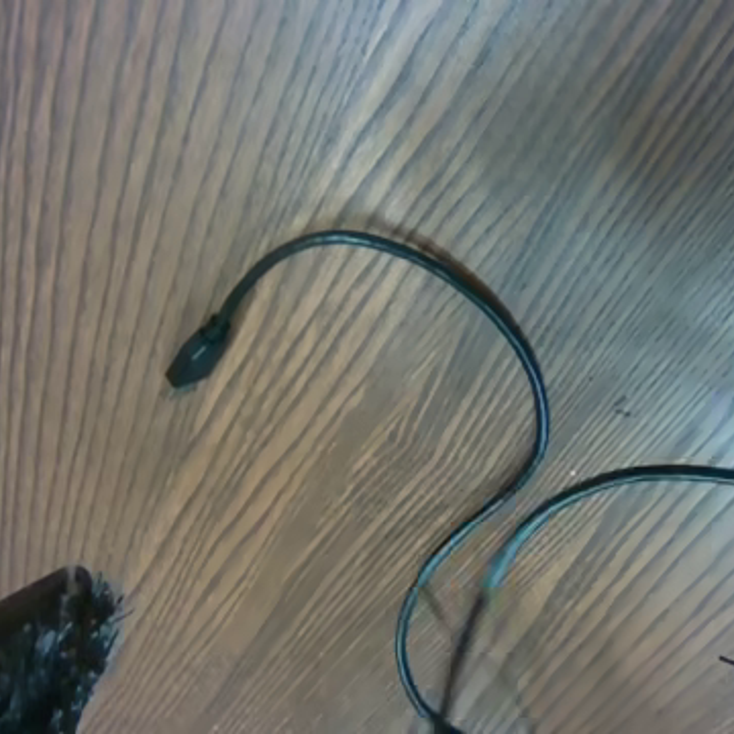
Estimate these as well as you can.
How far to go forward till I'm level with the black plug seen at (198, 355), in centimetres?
17.6
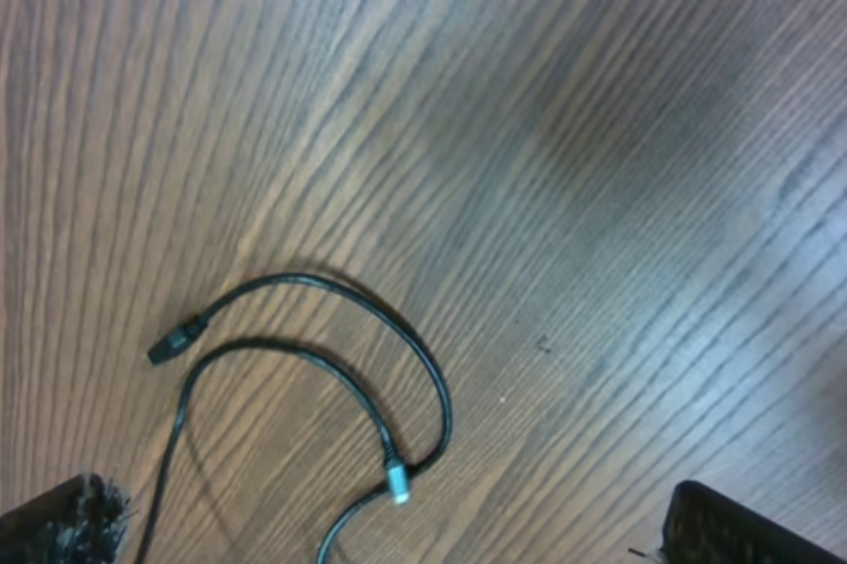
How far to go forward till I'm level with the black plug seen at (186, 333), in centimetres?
17.5
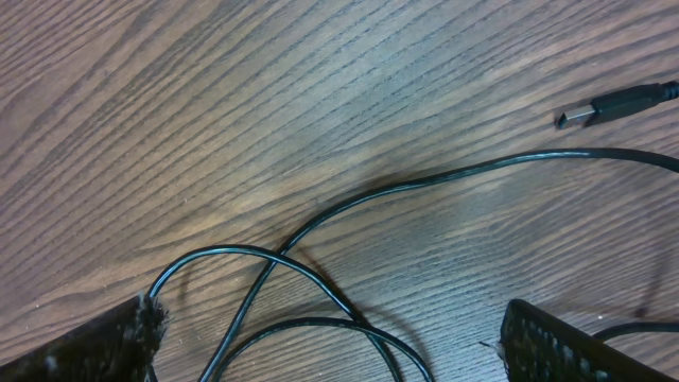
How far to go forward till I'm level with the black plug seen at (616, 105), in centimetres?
9.3
